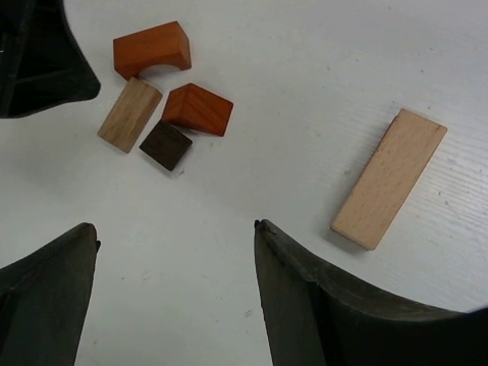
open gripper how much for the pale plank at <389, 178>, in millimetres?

Somewhere near 30 millimetres.

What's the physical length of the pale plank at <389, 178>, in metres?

0.089 metres or so.

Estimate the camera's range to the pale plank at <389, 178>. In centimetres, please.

24.9 centimetres, roughly.

